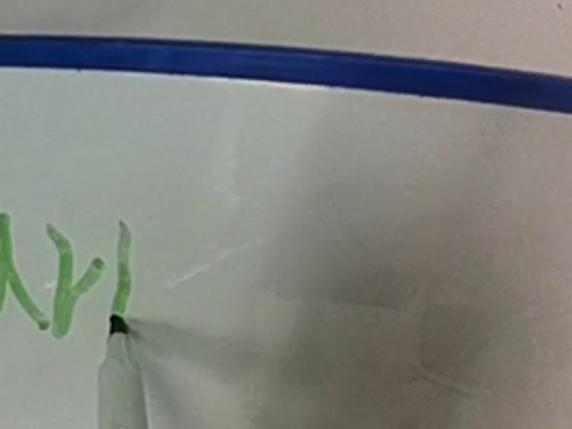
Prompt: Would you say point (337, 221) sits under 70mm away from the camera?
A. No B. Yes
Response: A. No

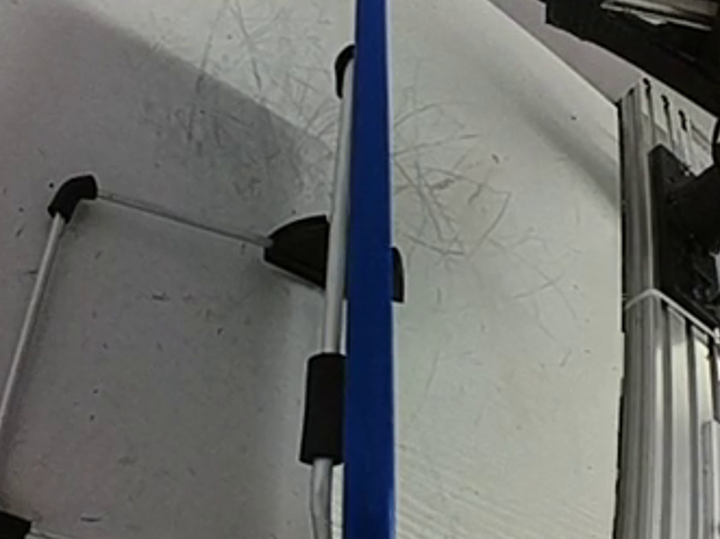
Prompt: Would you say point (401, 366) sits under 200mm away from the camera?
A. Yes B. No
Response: B. No

